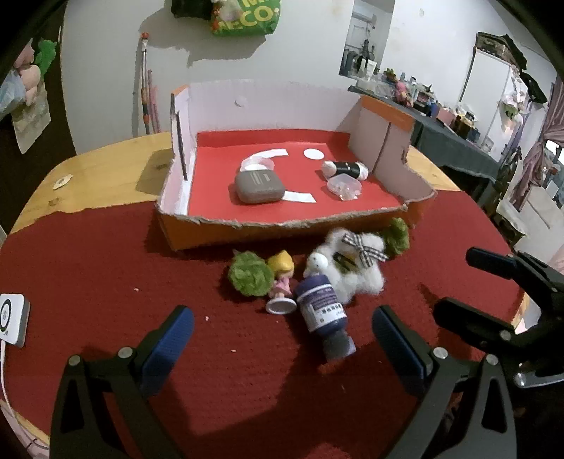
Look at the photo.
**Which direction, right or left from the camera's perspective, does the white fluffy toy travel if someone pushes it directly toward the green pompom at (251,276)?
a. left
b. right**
a

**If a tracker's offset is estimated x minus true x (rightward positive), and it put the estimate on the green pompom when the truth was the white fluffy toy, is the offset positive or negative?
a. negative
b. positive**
a

